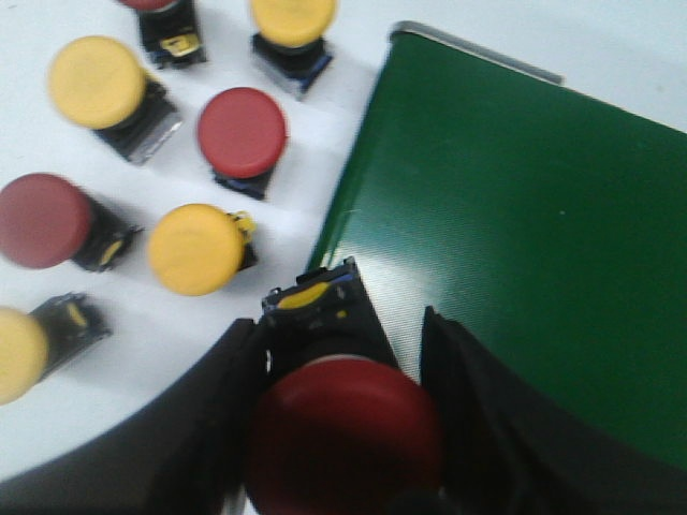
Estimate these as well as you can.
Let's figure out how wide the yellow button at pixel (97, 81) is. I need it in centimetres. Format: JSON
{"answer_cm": 4}
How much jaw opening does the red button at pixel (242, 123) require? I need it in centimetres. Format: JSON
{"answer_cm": 4}
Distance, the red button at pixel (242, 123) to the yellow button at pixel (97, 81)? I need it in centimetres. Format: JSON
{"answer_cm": 6}
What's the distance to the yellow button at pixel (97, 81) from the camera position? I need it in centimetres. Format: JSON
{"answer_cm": 22}
